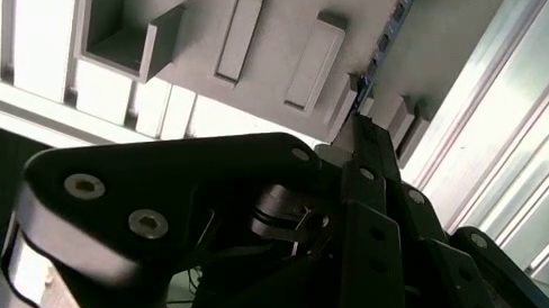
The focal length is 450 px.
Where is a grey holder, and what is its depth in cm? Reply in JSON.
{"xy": [136, 53], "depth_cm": 24.4}
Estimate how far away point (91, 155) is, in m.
0.081
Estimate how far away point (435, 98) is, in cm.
27.2
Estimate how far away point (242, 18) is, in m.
0.240
